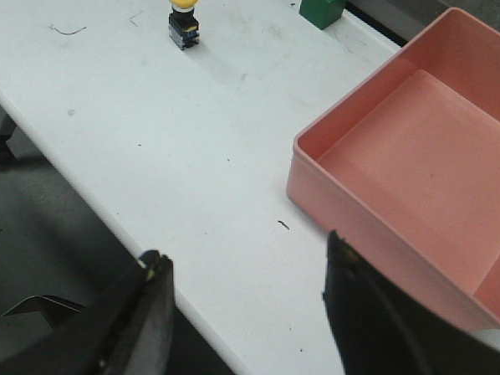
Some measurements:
teleop check: sideways distance from claw to the pink bin located at (x=400, y=169)? Answer: Right by 19.0cm.
Tool tip moves 80cm along its heading. Still short of the pink bin located at (x=400, y=169) afterwards? Yes or no? Answer: No.
